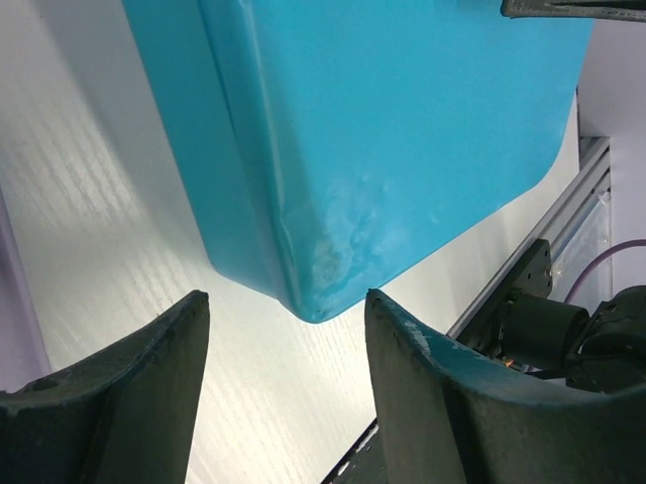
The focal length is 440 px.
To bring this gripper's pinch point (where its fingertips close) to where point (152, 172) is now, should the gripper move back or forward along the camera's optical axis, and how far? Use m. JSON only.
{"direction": "forward", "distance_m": 0.028}

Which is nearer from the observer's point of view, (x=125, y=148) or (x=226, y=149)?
(x=226, y=149)

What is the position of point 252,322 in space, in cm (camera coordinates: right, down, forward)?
(-3.7, 4.2, 22.5)

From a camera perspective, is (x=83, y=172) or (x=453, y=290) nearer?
(x=83, y=172)

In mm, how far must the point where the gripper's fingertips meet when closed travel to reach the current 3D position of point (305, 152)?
50

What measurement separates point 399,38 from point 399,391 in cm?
10.8

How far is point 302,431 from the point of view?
0.264m

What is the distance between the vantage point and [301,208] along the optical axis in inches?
5.42

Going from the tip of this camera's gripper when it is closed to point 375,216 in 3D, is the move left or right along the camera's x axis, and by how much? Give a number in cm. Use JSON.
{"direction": "right", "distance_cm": 3.2}

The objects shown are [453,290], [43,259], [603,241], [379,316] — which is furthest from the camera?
[603,241]

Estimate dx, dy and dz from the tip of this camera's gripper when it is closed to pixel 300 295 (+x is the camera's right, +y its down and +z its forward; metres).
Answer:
(0.005, 0.000, 0.002)

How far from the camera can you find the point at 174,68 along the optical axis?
140 millimetres

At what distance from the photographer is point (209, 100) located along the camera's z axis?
0.129 metres

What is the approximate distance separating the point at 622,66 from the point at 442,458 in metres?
0.598

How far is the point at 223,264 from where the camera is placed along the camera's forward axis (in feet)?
0.602

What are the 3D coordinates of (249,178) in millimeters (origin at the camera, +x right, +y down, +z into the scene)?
(-23, -20, 134)

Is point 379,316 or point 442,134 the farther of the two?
point 442,134

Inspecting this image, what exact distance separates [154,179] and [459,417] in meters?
0.152

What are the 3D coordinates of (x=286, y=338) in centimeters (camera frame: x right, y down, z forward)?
(-2.1, 5.4, 24.3)

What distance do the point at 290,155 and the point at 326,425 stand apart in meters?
0.209

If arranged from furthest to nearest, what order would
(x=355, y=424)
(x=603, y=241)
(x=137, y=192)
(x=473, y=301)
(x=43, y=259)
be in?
(x=603, y=241) → (x=473, y=301) → (x=355, y=424) → (x=137, y=192) → (x=43, y=259)

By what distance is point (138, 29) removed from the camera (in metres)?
0.153

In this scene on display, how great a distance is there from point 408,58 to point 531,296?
32.6 cm

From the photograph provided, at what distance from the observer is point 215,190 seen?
0.511 feet

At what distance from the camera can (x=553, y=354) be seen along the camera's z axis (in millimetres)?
368

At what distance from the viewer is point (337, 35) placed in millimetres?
123

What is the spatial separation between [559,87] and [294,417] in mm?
229
